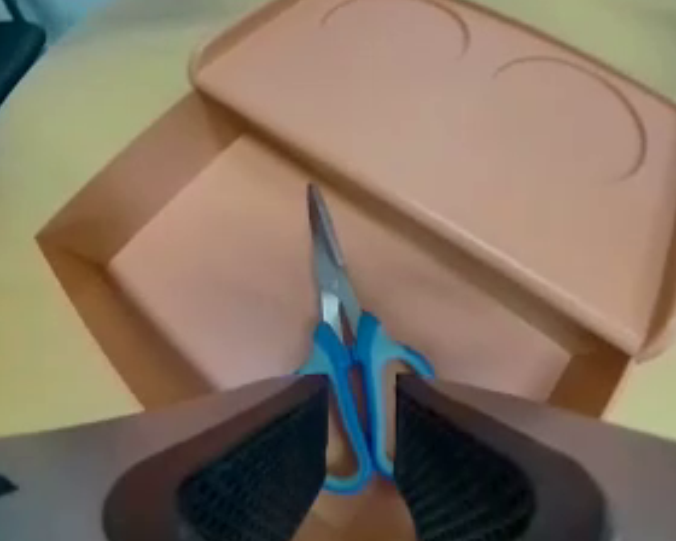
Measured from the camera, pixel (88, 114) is 267 millimeters away.
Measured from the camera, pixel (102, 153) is 250 millimeters away.
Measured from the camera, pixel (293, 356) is 188 millimeters away.
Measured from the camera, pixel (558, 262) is 124 millimeters away.
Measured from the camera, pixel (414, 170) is 142 millimeters away.
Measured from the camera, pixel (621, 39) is 261 millimeters away.
